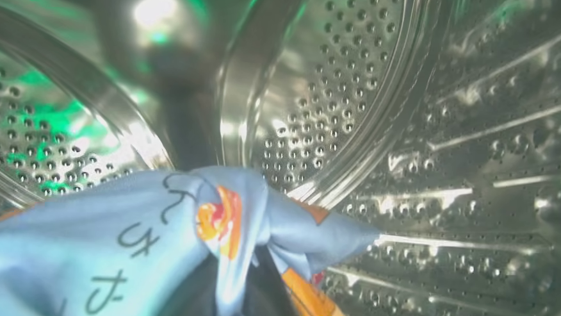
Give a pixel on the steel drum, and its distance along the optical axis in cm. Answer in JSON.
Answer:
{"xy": [502, 138], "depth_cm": 26.0}

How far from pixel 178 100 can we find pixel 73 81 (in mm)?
94

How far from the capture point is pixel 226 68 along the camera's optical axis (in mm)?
291

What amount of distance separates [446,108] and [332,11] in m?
0.14

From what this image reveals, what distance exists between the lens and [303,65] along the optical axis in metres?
0.33

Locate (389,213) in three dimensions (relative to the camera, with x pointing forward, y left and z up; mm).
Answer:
(324, -107, -56)

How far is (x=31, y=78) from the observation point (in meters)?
0.26

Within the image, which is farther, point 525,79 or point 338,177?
point 338,177

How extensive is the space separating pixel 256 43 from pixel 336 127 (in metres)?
0.14

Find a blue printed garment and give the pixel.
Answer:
(41, 279)

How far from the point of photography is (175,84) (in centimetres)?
28.4

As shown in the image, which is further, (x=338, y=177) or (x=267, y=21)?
(x=338, y=177)

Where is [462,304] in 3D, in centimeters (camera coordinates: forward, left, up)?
(23.1, -13.2, -10.6)

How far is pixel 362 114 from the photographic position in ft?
1.22

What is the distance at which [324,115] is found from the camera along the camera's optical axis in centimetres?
36.4

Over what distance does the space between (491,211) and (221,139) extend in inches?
9.26

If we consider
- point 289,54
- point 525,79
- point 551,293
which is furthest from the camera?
point 289,54

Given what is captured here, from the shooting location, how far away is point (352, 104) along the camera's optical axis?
0.37m

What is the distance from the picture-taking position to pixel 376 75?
1.176 ft
